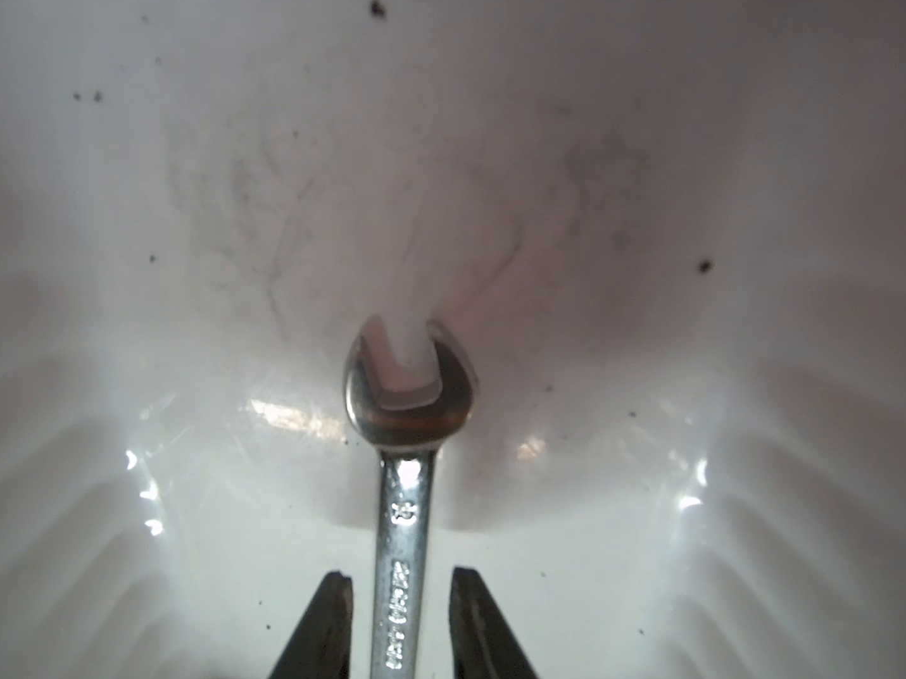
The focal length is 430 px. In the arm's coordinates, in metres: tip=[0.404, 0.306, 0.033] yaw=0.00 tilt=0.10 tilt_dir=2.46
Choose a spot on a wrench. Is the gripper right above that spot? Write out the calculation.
Wrench: at (404, 541)
Where the gripper would land: (403, 539)
Offset right in the image ≈ 0.001 m
Offset up in the image ≈ 0.000 m
Image right, in the arm's axes = (cos(yaw), sin(yaw)) = (cos(0.00), sin(0.00)) = (1.000, 0.000)
Image up, in the arm's axes = (-sin(yaw), cos(yaw)) = (0.000, 1.000)
Move = offset right · image right + offset up · image up = 0.001 · (1.000, 0.000) + 0.000 · (0.000, 1.000) = (0.001, 0.000) m
New position = tip + move = (0.404, 0.306) + (0.001, 0.000) = (0.405, 0.306) m
Length of the move = √(0.001² + 0.000²) = 0.001 m
Lined up (within 0.02 m)? 0.001 < 0.02, so yes
